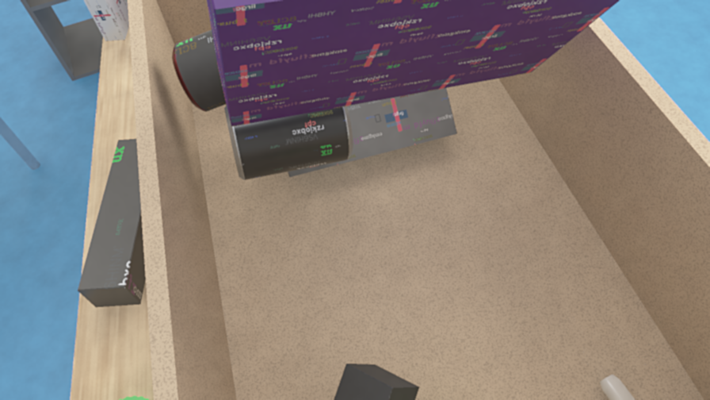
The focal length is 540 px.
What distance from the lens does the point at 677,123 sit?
40.0 centimetres

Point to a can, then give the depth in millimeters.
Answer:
[291, 142], 493 millimeters

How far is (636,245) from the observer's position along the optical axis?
0.483 meters

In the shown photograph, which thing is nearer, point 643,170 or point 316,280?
point 643,170

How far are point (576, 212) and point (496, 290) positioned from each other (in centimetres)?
12.6

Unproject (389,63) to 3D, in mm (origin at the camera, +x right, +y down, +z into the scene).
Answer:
(25, -100, 398)

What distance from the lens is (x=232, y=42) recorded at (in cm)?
30.6

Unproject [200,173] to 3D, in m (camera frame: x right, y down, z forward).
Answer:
(-0.171, -0.029, 0.600)

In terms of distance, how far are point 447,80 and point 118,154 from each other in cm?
36.0

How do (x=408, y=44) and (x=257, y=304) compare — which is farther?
(x=257, y=304)

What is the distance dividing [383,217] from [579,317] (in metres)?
0.209

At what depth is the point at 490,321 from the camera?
0.496 m

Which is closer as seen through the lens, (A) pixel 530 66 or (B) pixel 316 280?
(A) pixel 530 66

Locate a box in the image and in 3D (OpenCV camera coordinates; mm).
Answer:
(117, 237), at (-230, 37, 529)

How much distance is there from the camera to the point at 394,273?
529 millimetres

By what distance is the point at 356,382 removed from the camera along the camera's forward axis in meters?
0.373

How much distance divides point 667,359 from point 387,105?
0.351 m

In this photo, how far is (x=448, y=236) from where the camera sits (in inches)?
21.64

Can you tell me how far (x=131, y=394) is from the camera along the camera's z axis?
481 millimetres
